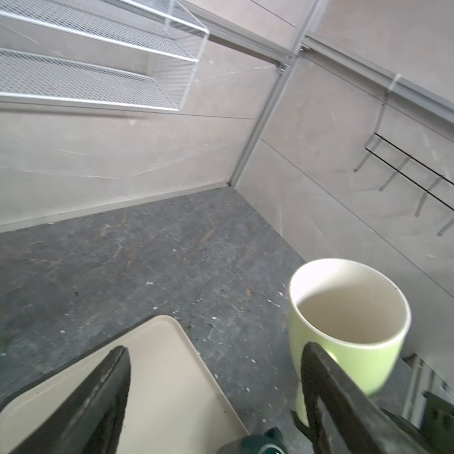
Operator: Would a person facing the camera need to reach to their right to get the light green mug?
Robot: no
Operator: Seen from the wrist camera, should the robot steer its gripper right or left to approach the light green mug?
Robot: right
